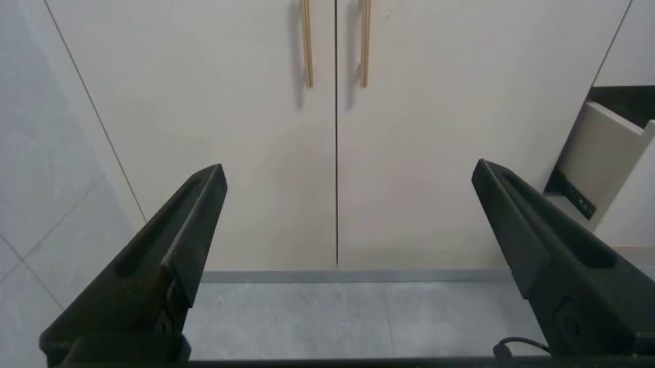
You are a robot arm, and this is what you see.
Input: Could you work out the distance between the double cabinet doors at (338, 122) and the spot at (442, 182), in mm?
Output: My estimate is 235 millimeters.
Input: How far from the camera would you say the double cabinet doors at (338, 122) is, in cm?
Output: Roughly 56 centimeters from the viewpoint.
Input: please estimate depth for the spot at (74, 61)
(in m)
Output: Depth: 0.50 meters.
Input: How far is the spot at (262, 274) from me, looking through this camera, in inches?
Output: 33 inches from the camera.
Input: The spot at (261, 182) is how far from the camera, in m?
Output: Close to 0.63 meters.
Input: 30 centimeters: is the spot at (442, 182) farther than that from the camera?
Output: Yes.
